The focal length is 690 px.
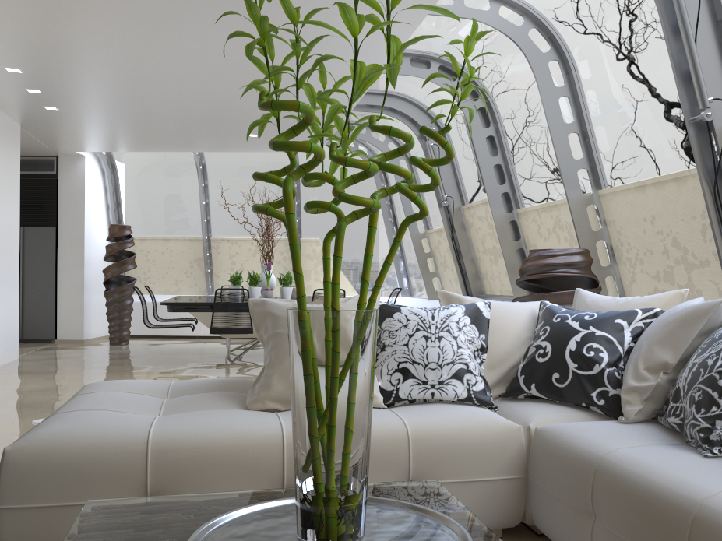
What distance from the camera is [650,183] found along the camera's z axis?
4.79 metres

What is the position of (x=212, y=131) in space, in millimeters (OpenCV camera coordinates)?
(-1910, -1780, 8939)

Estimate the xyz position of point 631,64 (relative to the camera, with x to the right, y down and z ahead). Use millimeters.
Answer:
(1873, -1430, 4769)

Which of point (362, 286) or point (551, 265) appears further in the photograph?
point (551, 265)

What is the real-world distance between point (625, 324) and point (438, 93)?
536 cm

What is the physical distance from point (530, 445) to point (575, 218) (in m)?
3.25

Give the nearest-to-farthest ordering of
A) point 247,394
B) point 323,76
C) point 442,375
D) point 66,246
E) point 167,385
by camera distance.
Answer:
point 323,76 → point 442,375 → point 247,394 → point 167,385 → point 66,246

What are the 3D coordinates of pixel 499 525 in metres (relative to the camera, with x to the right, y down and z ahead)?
(0.53, 0.97, 2.60)

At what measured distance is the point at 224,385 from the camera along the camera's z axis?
338 centimetres

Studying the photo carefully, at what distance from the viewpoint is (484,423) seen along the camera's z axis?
8.59ft

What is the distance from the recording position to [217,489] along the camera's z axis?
7.75 ft

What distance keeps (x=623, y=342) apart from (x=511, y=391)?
1.69 feet

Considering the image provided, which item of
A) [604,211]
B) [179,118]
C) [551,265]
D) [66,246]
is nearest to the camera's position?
[551,265]

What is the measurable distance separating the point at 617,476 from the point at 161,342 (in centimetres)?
971

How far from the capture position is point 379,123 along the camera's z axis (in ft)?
31.8

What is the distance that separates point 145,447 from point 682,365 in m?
1.91

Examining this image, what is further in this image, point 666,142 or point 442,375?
point 666,142

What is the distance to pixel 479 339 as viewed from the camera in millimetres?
3049

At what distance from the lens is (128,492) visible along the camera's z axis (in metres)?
2.31

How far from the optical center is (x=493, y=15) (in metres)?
5.36

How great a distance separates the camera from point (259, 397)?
2821mm

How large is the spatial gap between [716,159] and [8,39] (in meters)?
5.25

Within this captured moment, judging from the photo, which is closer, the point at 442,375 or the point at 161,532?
the point at 161,532
